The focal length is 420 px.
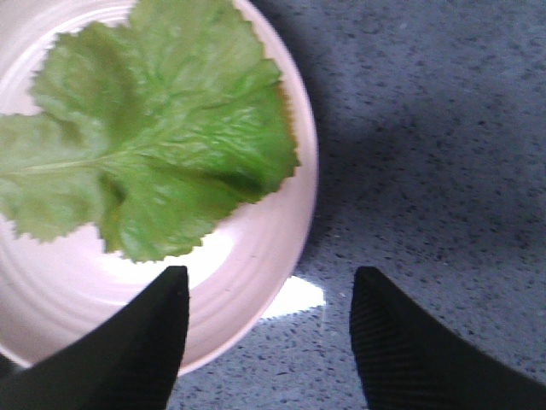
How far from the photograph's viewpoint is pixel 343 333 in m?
0.204

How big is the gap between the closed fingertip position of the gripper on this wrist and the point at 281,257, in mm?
69

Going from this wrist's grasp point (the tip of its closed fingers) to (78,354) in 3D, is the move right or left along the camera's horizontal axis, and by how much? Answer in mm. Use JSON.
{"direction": "left", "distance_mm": 33}

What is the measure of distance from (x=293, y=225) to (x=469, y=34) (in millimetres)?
117

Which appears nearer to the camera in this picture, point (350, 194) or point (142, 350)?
point (142, 350)

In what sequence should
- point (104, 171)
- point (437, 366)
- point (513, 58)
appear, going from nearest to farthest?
1. point (437, 366)
2. point (513, 58)
3. point (104, 171)

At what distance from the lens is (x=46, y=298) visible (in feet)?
0.704

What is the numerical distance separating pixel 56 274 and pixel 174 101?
10.9 cm

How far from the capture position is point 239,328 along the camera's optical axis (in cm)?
18.9

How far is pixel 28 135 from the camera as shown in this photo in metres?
0.216

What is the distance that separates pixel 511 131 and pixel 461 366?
0.152 m

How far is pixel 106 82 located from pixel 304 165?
10.3 cm

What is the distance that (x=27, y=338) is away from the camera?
0.204 meters

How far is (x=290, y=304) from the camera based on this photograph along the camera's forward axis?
0.208 meters

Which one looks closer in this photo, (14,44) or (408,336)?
(408,336)

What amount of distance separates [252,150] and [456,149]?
0.093m

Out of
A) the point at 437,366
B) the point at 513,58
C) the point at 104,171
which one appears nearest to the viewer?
the point at 437,366

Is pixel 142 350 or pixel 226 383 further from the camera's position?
pixel 226 383

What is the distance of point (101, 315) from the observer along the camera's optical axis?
21.3 cm

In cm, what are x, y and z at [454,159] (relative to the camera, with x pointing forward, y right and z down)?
(19.5, 8.3, -1.5)

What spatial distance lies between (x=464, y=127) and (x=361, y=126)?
0.046 m

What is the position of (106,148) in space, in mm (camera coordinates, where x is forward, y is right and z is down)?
(210, -82, -21)

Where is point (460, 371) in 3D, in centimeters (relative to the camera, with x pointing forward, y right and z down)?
(7.0, 3.1, 3.0)

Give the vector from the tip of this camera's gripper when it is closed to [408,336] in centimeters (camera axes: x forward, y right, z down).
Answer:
(-3.8, 2.6, -0.2)

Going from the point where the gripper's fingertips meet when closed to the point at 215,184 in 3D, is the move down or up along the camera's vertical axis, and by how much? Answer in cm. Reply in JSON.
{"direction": "up", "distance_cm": 3.3}

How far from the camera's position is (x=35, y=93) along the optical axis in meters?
0.204

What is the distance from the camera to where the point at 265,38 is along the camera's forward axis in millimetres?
186
